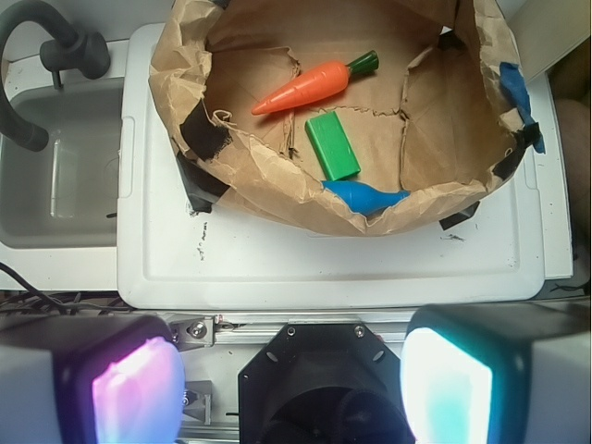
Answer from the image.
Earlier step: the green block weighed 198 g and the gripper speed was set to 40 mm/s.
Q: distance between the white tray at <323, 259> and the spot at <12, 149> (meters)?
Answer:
0.353
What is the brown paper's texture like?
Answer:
The brown paper is crumpled and wrinkled.
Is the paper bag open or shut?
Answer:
Wide open
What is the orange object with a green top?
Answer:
A toy carrot
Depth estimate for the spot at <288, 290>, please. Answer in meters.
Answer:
0.279
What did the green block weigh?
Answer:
The green block weighed 198 g.
